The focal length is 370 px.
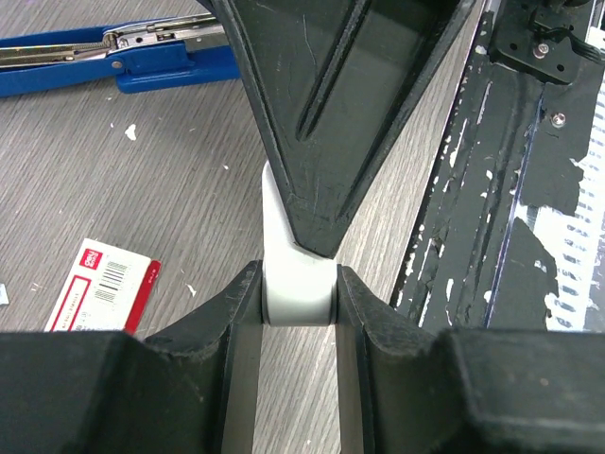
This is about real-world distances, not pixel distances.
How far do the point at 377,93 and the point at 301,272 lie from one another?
57mm

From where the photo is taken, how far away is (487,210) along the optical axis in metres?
0.256

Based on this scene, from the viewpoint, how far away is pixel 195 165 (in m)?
0.234

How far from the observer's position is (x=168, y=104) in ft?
0.786

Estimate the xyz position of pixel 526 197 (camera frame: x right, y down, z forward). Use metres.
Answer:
(0.158, -0.022, 0.260)

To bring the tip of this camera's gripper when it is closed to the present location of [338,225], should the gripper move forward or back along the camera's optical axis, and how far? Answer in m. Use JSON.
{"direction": "back", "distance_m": 0.040}

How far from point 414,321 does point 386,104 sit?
168 millimetres

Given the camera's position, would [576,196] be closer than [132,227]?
No

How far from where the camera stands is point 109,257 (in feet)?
0.652

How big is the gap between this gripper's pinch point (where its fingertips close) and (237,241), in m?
0.087

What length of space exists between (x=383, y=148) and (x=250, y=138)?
0.155m

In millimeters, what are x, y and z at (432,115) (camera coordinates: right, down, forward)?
(93, -81, 266)

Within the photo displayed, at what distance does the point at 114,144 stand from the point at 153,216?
0.173ft

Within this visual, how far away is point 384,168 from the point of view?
9.91 inches

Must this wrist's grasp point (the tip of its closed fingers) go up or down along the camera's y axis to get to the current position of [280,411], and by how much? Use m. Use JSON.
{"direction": "down", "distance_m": 0.017}

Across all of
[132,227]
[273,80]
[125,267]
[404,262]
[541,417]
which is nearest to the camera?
[541,417]

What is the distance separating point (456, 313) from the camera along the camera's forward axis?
237mm

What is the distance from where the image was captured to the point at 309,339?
7.5cm

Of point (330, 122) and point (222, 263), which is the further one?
point (222, 263)

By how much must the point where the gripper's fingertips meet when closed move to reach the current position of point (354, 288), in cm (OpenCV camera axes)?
(1.7, 0.1, -3.9)

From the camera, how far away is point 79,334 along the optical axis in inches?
1.37

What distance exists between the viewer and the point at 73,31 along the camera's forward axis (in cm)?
21.3

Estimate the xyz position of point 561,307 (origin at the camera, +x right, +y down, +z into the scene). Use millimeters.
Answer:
(173, 53, 245)

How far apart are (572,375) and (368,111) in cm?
8.2

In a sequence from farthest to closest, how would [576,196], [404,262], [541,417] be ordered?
[576,196] > [404,262] > [541,417]

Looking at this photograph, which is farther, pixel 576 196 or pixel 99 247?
pixel 576 196

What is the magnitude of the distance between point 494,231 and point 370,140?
0.621 feet
